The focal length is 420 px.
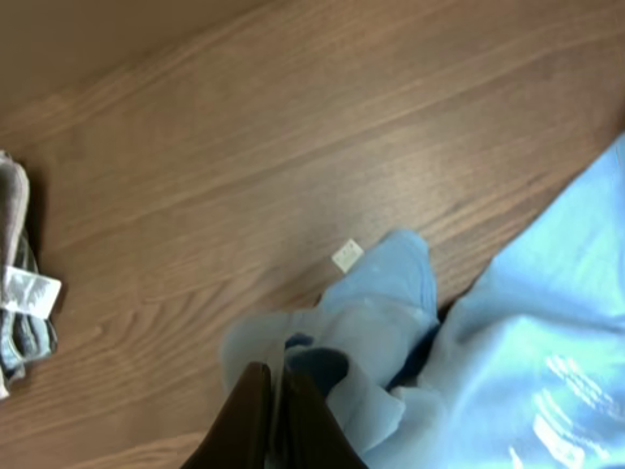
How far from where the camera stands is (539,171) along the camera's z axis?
39.2 cm

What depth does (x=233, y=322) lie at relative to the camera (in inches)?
15.69

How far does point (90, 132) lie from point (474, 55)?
15.41 inches

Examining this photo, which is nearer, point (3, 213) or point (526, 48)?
point (3, 213)

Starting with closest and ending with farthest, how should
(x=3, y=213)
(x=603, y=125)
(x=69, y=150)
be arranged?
(x=3, y=213)
(x=603, y=125)
(x=69, y=150)

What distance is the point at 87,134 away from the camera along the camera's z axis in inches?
16.90

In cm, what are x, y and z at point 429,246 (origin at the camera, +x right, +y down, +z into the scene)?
(10.5, 1.1, 39.2)

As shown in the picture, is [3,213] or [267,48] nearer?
[3,213]

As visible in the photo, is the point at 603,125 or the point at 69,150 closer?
the point at 603,125

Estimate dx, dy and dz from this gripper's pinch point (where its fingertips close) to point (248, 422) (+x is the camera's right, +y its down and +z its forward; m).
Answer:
(-0.002, -0.004, -0.029)

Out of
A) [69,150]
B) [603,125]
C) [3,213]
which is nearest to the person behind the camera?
[3,213]

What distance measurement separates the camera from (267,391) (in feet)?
0.27

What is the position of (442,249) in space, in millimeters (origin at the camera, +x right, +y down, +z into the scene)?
(116, 14, 391)

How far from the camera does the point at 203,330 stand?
39.9 centimetres

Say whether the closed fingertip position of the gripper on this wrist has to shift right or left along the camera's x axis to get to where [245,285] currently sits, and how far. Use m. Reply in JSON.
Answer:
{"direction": "left", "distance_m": 0.057}

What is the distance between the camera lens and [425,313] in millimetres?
376

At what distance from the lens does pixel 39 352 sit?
15.28 inches

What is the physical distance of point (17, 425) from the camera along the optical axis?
0.40 meters

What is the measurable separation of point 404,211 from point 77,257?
329mm

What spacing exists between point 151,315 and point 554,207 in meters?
0.39

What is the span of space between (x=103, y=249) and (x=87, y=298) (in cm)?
5.2

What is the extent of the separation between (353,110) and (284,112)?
0.07 metres

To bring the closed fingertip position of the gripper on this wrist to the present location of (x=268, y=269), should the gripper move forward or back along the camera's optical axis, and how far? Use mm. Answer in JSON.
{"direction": "forward", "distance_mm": 306}

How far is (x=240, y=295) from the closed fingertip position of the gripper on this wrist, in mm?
313

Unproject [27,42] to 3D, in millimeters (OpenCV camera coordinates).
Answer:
(-249, -168, 350)

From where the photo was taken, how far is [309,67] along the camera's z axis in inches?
16.48

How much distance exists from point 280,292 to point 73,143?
271 mm
